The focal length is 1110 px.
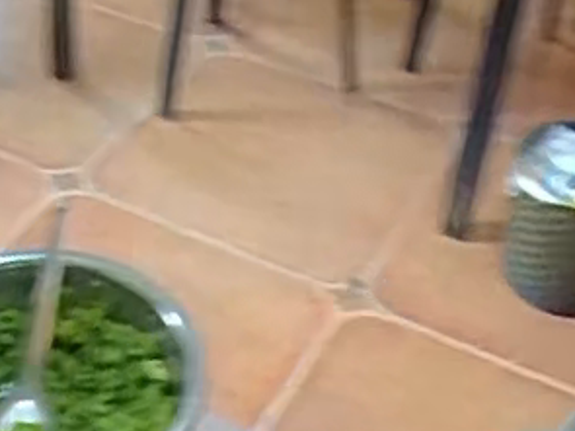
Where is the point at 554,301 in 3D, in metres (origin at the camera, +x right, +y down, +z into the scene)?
(0.467, 0.149, 2.064)

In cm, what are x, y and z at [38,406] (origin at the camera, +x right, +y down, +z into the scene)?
(-16.4, 12.6, 72.8)

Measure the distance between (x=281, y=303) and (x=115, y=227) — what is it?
36.6 cm

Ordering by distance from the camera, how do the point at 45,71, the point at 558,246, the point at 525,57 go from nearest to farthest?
the point at 558,246 → the point at 45,71 → the point at 525,57

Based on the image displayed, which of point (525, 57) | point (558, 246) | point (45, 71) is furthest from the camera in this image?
point (525, 57)

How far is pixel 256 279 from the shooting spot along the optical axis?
2.009 metres

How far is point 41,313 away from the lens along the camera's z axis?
745 mm

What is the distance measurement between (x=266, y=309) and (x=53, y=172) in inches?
21.56

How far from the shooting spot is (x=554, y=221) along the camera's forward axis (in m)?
1.940

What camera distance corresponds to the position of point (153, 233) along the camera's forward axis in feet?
6.869

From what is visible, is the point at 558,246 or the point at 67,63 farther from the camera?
the point at 67,63

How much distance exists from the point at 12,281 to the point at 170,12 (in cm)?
198.3

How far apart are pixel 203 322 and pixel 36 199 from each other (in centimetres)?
48.0

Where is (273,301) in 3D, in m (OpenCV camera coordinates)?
(-0.026, 0.150, 1.981)

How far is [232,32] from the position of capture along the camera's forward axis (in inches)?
105.37

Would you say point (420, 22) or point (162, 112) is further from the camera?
point (420, 22)

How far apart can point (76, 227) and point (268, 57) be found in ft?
2.222

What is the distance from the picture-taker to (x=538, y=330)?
6.451ft

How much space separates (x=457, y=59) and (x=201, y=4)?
0.641 metres

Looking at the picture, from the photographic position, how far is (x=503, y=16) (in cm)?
258.0

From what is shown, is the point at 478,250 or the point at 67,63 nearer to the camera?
the point at 478,250

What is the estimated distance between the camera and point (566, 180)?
75.17 inches

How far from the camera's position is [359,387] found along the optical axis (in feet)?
6.002
